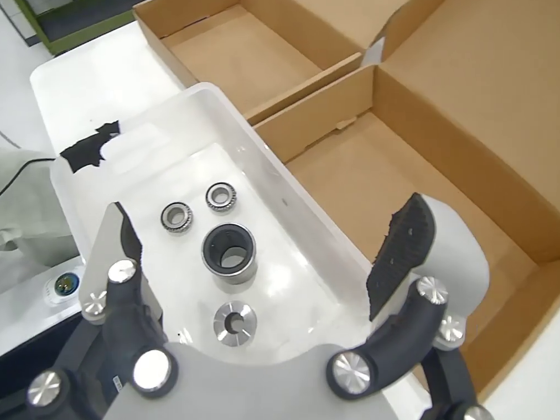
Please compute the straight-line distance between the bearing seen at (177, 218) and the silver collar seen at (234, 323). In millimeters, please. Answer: It's about 148 millimeters.
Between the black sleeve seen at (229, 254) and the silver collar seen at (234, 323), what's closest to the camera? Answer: That's the silver collar.
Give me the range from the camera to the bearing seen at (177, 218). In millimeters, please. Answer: Its depth is about 329 millimeters.
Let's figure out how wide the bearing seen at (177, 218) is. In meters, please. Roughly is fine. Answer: It's about 0.04 meters across.
